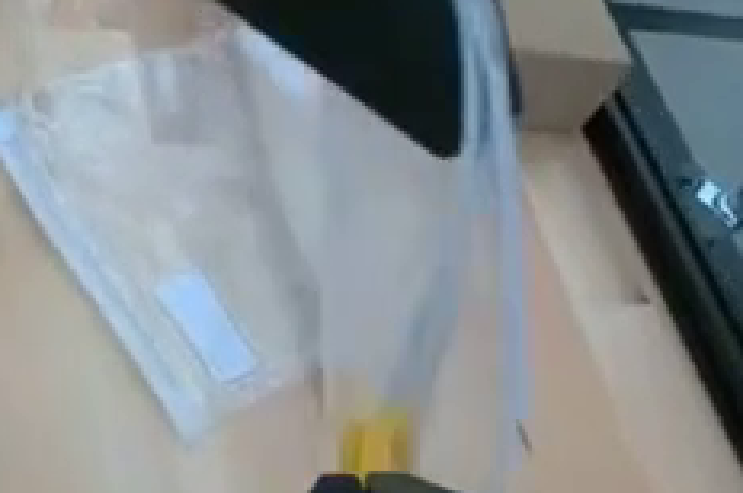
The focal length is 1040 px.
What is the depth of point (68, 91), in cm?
42.7
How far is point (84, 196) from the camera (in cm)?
40.3
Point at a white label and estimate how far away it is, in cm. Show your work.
Pixel: (184, 296)
Edges: (173, 275), (242, 379)
Size in pixels = √((242 − 173)² + (379 − 275)²) = 125 px
Real size ≈ 4.8 cm
Distance from the camera = focal length × real size / size in pixels = 1040 × 4.8 / 125 = 39.9 cm
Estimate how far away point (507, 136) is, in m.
0.14
